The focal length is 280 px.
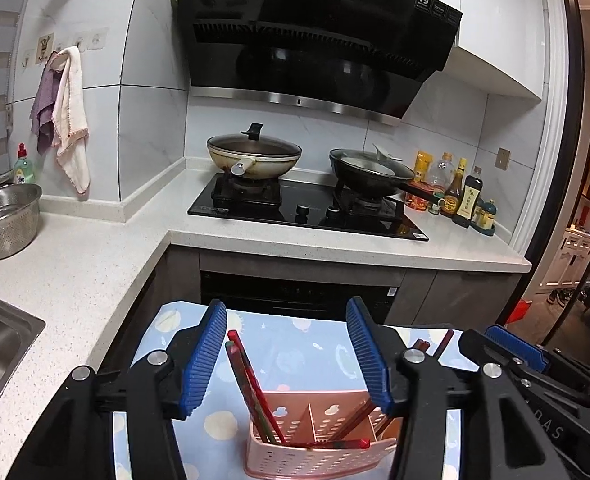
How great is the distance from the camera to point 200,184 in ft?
3.200

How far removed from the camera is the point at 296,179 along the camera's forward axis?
3.941 ft

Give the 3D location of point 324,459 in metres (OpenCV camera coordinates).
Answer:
(0.031, 0.218, 0.211)

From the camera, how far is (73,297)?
1.205 ft

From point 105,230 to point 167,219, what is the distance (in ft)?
0.581

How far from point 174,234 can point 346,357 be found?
0.490 metres

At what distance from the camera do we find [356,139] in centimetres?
114.7

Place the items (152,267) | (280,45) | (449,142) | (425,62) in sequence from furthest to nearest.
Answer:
(449,142) → (280,45) → (425,62) → (152,267)

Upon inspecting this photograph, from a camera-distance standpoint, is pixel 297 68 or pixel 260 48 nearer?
pixel 260 48

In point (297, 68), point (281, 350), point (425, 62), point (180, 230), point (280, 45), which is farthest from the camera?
point (297, 68)

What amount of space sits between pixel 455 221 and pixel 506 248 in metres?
0.275

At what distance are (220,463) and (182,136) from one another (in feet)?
3.720

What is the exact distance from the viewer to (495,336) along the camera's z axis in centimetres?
15.6

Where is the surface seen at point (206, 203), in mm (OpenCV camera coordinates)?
(-264, -107, 797)

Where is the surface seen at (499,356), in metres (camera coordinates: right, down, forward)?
(0.120, 0.069, 0.119)

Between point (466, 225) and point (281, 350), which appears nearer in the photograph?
point (281, 350)

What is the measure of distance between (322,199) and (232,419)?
2.654 ft

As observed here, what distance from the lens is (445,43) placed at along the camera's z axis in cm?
63.4

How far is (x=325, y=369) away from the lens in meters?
0.434

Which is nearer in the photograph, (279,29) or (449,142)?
(279,29)

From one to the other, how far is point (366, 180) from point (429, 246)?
11.60 inches

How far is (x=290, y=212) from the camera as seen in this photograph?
2.816 feet

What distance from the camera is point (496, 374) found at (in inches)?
2.42
